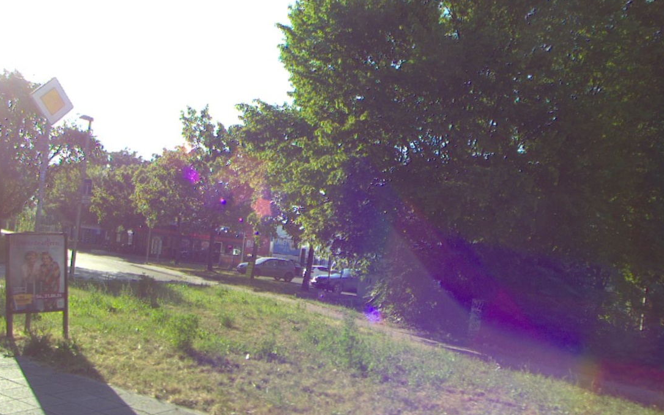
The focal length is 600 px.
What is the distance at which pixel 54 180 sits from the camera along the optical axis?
32.8 metres

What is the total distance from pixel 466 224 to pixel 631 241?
5.37m

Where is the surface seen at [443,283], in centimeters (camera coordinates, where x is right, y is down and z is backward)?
(319, 211, -1756)

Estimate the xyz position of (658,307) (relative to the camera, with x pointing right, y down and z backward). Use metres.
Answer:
(6.27, 1.88, -11.97)

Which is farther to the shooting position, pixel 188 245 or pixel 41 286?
pixel 188 245

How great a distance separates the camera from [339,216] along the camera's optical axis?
1518cm

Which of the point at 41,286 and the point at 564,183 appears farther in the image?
the point at 564,183

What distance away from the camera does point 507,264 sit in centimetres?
1435

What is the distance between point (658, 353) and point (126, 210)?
48489 millimetres

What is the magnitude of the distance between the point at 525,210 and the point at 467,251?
217 centimetres

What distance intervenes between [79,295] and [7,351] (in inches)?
251

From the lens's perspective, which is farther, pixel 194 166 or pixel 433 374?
pixel 194 166

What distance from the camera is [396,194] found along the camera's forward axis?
13.4m

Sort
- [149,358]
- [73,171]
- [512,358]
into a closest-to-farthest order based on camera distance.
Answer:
[149,358] < [512,358] < [73,171]

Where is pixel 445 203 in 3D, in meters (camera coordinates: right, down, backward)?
(2.41, -0.06, -13.24)

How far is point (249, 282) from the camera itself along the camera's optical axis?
3141cm

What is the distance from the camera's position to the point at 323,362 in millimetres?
7989

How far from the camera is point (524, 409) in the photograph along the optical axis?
6.63 meters

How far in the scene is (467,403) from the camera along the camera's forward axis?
21.7 ft

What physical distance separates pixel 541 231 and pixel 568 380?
5215 mm

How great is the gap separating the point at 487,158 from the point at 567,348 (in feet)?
14.3

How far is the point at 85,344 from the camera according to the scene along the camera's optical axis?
687 centimetres

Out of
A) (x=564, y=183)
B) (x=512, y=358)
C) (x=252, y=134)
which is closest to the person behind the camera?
(x=512, y=358)
